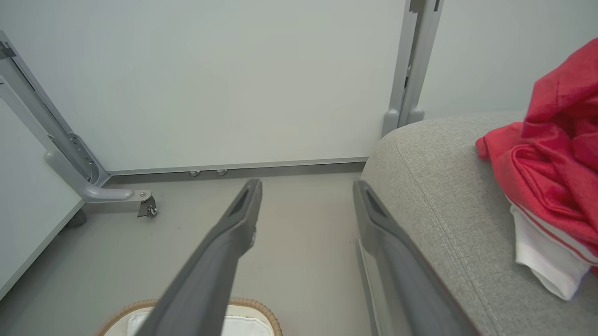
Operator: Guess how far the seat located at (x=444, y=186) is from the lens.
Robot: Close to 26.4 cm.
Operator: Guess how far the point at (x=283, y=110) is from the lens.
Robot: Close to 61.3 cm.
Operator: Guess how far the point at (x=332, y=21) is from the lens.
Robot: Close to 47.4 cm.
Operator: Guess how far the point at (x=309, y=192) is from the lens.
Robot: Close to 72.6 cm.
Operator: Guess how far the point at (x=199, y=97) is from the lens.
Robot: Close to 59.9 cm.
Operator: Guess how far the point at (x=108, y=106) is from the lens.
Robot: Close to 62.4 cm.
